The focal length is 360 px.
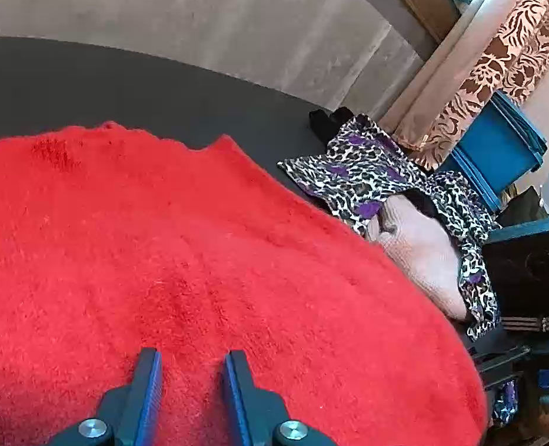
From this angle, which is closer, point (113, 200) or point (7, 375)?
point (7, 375)

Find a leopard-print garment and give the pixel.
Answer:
(365, 171)

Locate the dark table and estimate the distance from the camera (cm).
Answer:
(59,83), 25.8 cm

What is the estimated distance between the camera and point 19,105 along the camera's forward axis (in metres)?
0.211

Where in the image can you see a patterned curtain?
(518, 30)

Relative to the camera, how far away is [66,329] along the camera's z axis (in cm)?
10.4

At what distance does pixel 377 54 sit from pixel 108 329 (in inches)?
30.37

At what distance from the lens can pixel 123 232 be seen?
150 mm

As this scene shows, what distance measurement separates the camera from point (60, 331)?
10.2cm

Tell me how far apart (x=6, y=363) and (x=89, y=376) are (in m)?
0.028

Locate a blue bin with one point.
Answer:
(500, 142)

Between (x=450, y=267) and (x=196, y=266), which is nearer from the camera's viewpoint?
(x=196, y=266)

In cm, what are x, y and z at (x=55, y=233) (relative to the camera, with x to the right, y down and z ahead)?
(-8.9, 0.3, 12.9)

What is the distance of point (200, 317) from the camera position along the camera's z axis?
0.137 meters

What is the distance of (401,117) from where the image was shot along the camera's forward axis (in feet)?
2.613

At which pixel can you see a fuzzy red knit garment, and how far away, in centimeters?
[59, 253], 12.3 centimeters

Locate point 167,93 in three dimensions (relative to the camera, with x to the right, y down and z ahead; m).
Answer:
(-0.104, -0.135, 0.345)

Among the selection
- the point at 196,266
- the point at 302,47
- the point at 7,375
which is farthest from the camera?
the point at 302,47

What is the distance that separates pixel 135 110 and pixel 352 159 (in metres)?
0.260

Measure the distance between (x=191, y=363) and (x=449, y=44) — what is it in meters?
0.883

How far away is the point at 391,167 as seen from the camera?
1.398ft

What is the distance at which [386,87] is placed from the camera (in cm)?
80.4
